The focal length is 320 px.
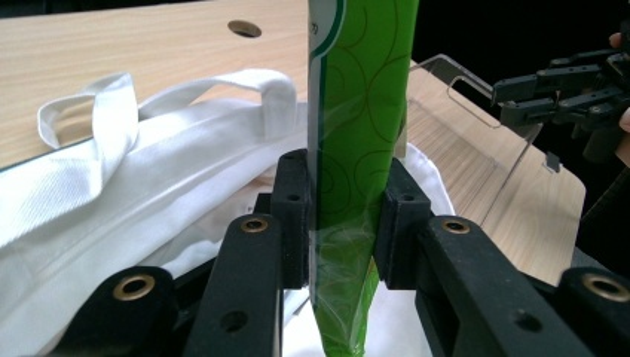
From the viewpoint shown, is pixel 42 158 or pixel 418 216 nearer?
pixel 418 216

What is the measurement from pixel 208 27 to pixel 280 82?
30.8 centimetres

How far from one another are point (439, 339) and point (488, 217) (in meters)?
0.350

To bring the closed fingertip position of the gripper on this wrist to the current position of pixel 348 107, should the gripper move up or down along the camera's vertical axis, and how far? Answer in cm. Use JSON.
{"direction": "up", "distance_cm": 2.5}

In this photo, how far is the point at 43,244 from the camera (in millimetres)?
140

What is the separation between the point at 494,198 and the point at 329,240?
37.3 cm

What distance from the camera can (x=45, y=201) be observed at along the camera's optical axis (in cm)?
12.9

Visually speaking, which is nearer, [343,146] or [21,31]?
[343,146]

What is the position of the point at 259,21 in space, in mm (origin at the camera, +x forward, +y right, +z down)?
(499, -86, -244)

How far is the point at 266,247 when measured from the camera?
0.068 meters

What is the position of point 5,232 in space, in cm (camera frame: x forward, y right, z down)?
(11.8, -11.4, 2.0)

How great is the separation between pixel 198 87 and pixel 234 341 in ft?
0.610

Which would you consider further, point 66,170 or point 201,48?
point 201,48

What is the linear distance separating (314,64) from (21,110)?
316mm

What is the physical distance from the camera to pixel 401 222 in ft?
0.271

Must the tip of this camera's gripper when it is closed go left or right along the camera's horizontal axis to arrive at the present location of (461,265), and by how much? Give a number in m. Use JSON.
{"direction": "right", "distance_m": 0.019}

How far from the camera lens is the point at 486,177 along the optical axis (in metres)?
0.418

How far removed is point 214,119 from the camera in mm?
209

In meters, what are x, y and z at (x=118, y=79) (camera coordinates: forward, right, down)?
(0.248, -0.152, -0.077)

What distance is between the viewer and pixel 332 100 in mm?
78

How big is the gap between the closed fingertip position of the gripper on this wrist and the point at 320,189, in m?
0.026

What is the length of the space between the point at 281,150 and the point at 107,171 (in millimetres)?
117

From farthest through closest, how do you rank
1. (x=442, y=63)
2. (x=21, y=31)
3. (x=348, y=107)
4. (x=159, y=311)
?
(x=442, y=63)
(x=21, y=31)
(x=348, y=107)
(x=159, y=311)

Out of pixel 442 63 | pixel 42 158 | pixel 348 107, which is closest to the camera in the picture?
pixel 348 107

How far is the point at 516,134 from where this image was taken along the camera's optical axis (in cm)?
50.3

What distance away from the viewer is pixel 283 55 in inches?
17.94

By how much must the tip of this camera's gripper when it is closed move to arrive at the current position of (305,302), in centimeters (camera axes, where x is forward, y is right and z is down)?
(11.1, -1.6, 7.9)
